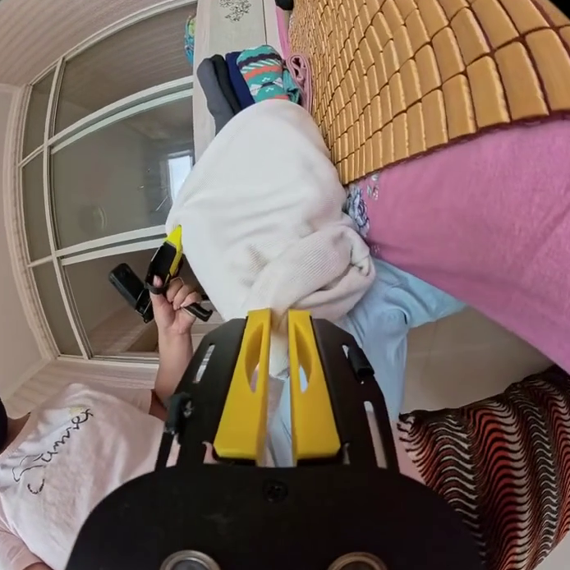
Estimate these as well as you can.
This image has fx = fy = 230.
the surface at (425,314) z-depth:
33.8 cm
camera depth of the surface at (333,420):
6.3 cm
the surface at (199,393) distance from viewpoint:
6.8 cm
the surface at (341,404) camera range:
6.7 cm
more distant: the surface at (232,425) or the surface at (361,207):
the surface at (361,207)
